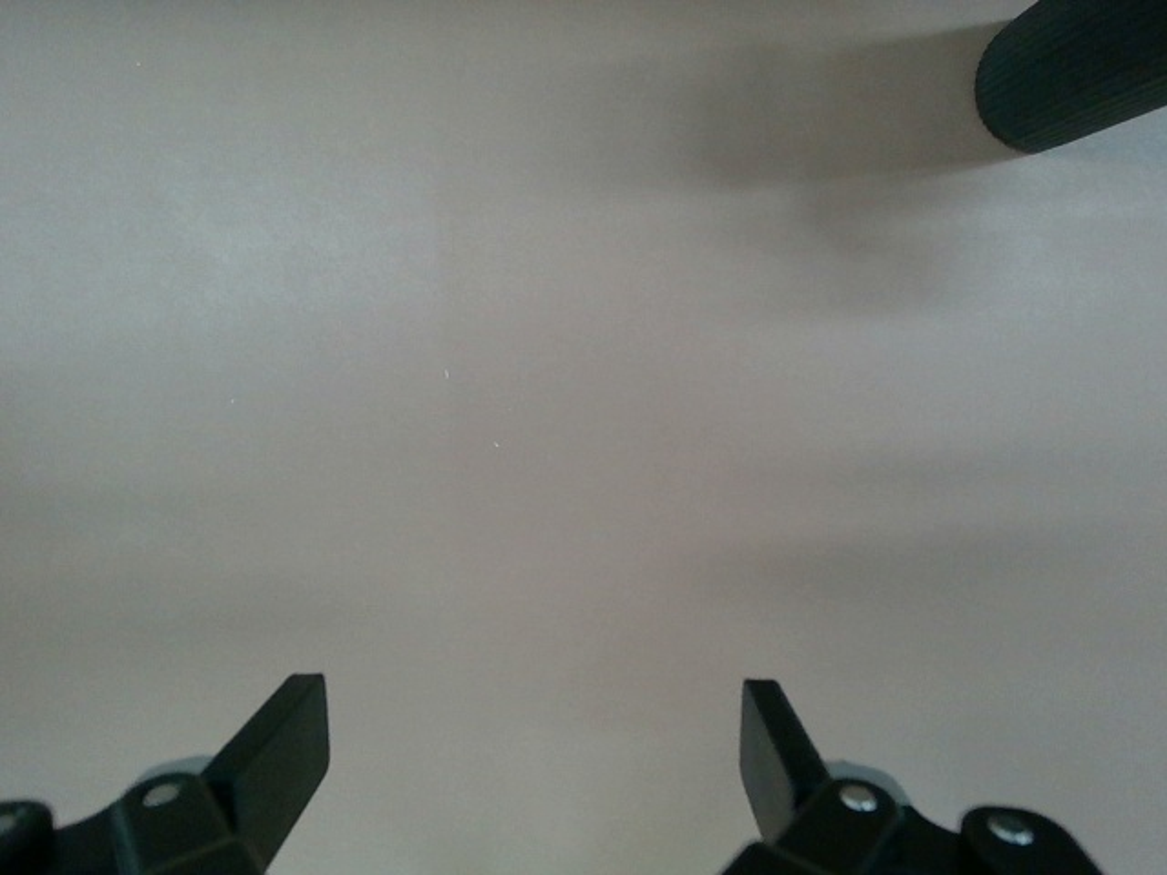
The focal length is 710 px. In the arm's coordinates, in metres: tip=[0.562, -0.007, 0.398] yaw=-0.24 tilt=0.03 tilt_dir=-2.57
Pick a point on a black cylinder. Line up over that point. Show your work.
Black cylinder: at (1076, 68)
Where the gripper would land: (580, 446)
Gap right in the picture ≈ 0.283 m
Gap up in the picture ≈ 0.229 m
Picture right, in the arm's axes = (cos(yaw), sin(yaw)) = (cos(-0.24), sin(-0.24)) = (0.971, -0.238)
Picture up, in the arm's axes = (-sin(yaw), cos(yaw)) = (0.238, 0.971)
Move = gap right × picture right + gap up × picture up = 0.283 × (0.971, -0.238) + 0.229 × (0.238, 0.971) = (0.329, 0.155) m
New position = tip + move = (0.562, -0.007) + (0.329, 0.155) = (0.891, 0.148) m
Distance to move = √(0.329² + 0.155²) = 0.364 m
Lined up before moving (within 0.02 m)? 0.364 ≥ 0.02, so no
